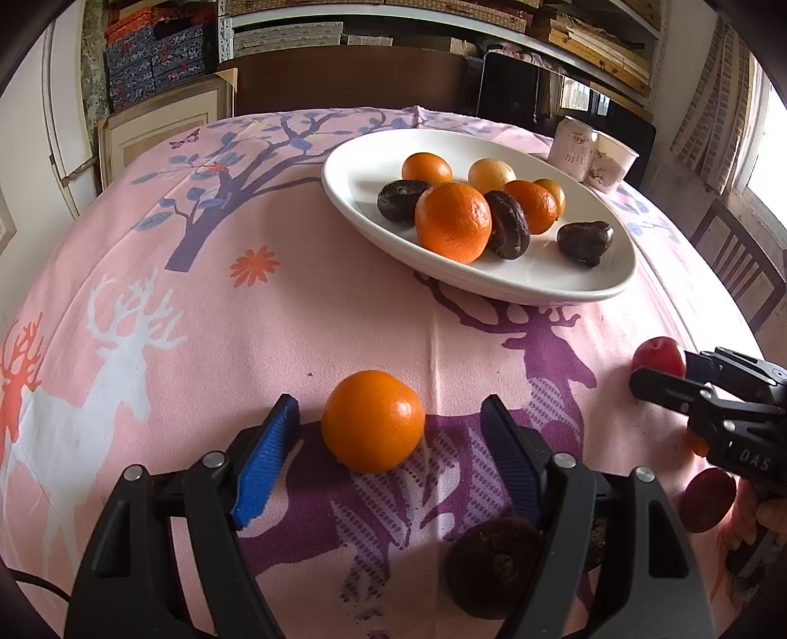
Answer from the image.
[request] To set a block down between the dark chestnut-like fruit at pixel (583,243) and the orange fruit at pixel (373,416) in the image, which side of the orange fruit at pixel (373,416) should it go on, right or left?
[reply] Right
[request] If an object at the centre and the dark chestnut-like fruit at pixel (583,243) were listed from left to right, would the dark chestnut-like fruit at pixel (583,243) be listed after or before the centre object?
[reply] After
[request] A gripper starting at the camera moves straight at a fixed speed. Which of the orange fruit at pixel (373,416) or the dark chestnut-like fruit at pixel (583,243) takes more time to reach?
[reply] The dark chestnut-like fruit
